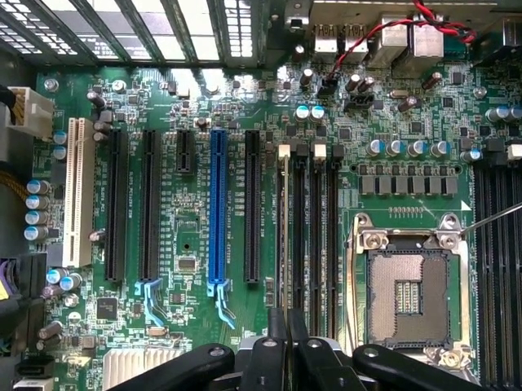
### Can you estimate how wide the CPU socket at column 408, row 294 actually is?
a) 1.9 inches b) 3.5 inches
a) 1.9 inches

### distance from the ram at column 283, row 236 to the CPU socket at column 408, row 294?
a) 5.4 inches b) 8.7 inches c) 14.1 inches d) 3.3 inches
d) 3.3 inches

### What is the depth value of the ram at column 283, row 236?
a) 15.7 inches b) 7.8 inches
b) 7.8 inches

